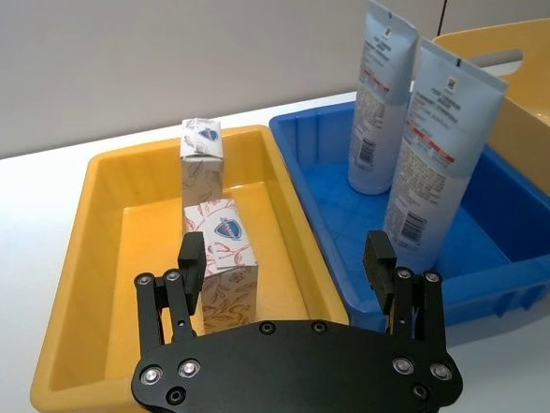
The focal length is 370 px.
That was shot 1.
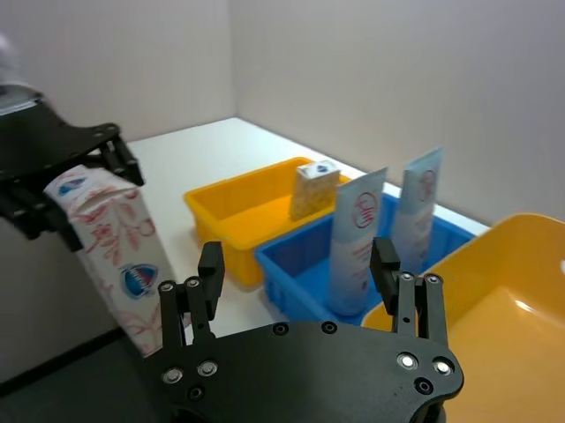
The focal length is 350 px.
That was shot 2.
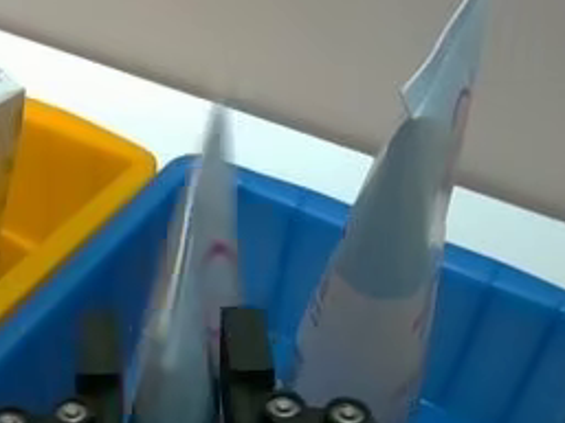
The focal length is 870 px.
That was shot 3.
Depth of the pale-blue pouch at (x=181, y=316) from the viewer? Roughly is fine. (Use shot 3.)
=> ~6 inches
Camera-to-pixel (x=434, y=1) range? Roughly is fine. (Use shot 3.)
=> ~16 inches
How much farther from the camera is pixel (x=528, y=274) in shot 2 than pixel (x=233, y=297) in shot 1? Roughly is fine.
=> 7 inches
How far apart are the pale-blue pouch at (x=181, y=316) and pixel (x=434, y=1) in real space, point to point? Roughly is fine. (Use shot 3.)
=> ~11 inches
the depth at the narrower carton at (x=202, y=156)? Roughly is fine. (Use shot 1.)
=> ~10 inches
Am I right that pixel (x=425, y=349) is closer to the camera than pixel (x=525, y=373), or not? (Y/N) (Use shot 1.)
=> Y
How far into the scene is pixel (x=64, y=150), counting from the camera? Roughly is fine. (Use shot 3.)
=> ~13 inches
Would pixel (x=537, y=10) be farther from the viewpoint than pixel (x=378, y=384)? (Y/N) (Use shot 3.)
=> Y
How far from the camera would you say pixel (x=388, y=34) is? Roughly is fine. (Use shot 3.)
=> ~17 inches
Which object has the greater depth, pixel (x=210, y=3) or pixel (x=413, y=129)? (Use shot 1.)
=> pixel (x=210, y=3)
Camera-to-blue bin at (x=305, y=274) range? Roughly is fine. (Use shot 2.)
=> ~18 inches
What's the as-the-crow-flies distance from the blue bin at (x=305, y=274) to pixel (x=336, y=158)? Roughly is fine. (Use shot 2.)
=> ~15 inches
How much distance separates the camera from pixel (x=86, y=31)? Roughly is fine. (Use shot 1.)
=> ~15 inches
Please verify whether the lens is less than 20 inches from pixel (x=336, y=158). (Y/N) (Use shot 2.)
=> N
